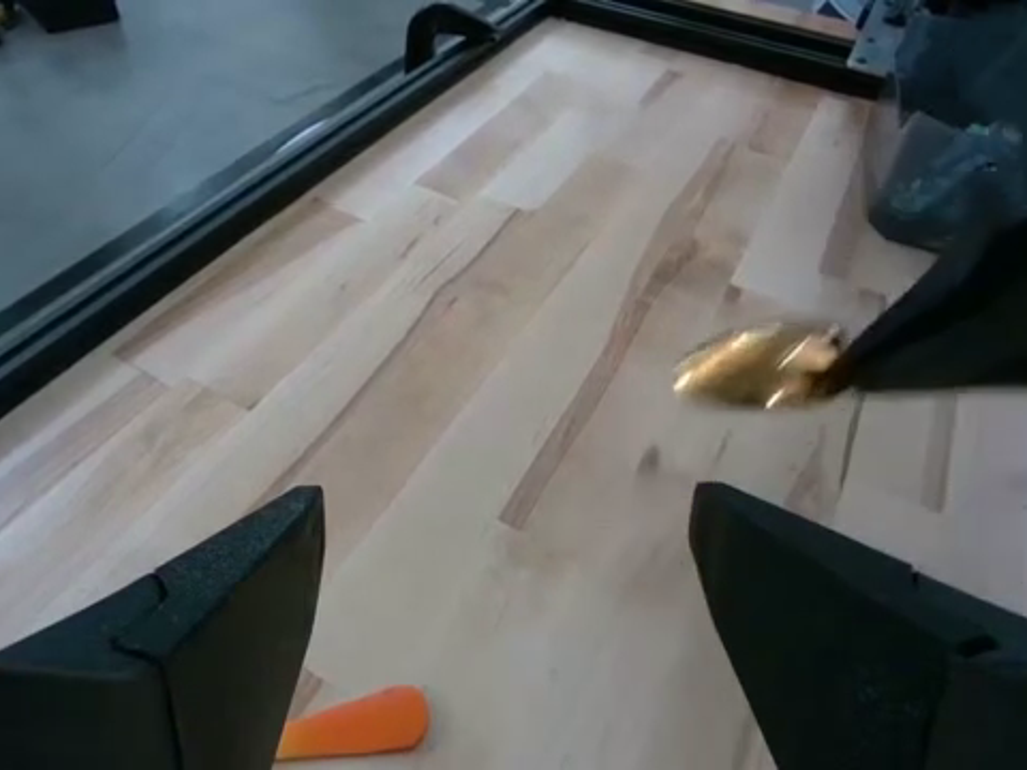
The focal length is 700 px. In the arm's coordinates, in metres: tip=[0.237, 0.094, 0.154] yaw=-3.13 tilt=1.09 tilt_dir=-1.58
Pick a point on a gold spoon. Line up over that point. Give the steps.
Gold spoon: at (756, 366)
Going straight down, the gripper lands: below the image
Offset right in the image ≈ 0.104 m
Offset up in the image ≈ 0.114 m
Image right, in the arm's axes = (cos(yaw), sin(yaw)) = (cos(-3.13), sin(-3.13)) = (-1.000, -0.012)
Image up, in the arm's axes = (-sin(yaw), cos(yaw)) = (0.012, -1.000)
Move = offset right × image right + offset up × image up = 0.104 × (-1.000, -0.012) + 0.114 × (0.012, -1.000) = (-0.103, -0.115) m
New position = tip + move = (0.237, 0.094) + (-0.103, -0.115) = (0.134, -0.021) m
Length of the move = √((-0.103)² + (-0.115)²) = 0.154 m
Already lined up (within 0.02 m)? 0.154 ≥ 0.02, so no
